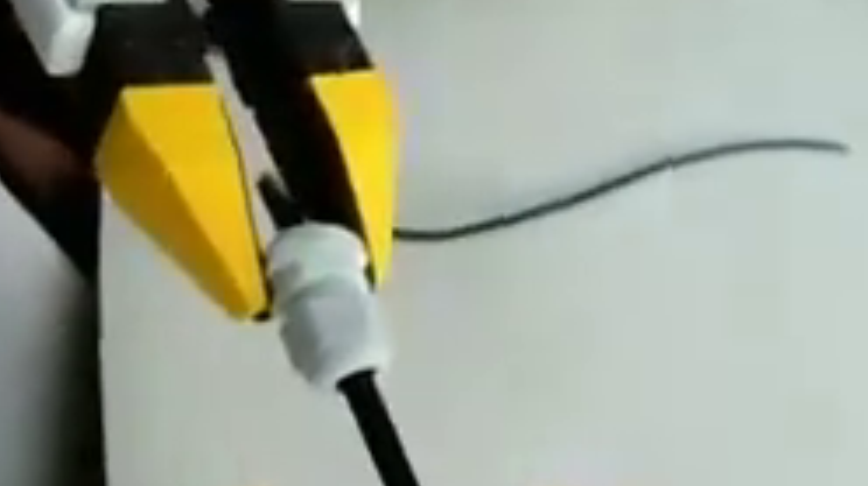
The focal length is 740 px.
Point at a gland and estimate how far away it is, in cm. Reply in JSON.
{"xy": [309, 305], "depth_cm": 12.2}
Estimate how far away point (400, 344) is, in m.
0.35
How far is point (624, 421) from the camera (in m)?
0.32
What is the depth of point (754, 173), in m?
0.48
